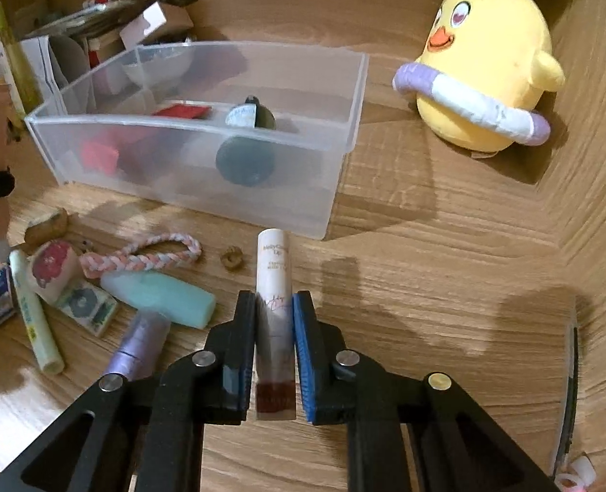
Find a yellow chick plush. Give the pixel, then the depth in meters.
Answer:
[488, 60], 0.169 meters

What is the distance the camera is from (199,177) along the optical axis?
169mm

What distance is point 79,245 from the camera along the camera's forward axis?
175mm

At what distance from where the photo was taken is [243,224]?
19.5 cm

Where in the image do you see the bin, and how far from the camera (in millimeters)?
(203, 191), 179 millimeters

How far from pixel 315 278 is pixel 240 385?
0.105m

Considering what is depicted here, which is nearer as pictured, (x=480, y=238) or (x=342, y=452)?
(x=342, y=452)

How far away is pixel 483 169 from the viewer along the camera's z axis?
250 millimetres

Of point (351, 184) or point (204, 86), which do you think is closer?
point (351, 184)

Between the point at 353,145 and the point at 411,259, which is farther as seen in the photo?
the point at 411,259

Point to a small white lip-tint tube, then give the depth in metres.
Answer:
[274, 279], 0.123 metres

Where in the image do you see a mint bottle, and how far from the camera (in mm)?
(164, 296), 145 mm

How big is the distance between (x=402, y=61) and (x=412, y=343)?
33.7 cm

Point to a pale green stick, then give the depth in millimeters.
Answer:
[33, 318], 121 millimeters

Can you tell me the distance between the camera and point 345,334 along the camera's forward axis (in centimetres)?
15.2

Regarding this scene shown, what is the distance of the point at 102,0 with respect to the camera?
10.04 inches

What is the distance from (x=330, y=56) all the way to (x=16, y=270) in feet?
1.010

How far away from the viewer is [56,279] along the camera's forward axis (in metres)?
0.128

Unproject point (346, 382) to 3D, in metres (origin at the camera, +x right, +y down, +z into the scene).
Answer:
(0.013, 0.037, 0.076)

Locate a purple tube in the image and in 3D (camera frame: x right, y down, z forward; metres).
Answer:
(137, 344), at (-0.077, 0.049, 0.122)

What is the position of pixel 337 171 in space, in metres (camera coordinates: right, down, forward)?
(0.017, -0.035, 0.140)

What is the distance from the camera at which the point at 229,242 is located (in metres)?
0.186

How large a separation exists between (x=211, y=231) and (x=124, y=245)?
0.208 ft
